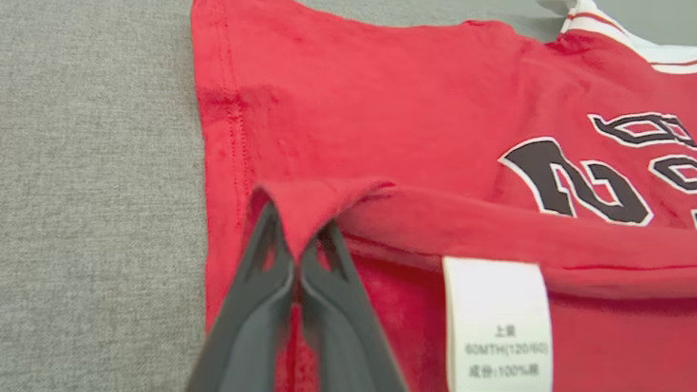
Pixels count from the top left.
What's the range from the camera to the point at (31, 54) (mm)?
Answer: It's roughly 190 millimeters from the lens.
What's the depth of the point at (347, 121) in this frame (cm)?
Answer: 21.2 centimeters or so.
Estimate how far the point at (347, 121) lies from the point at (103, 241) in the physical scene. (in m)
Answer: Best guess: 0.116 meters.
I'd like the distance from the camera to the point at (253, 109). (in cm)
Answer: Roughly 19.6 centimeters.
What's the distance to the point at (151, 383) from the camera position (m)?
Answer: Maybe 0.125 meters.
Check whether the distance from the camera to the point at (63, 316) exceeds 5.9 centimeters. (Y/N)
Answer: Y
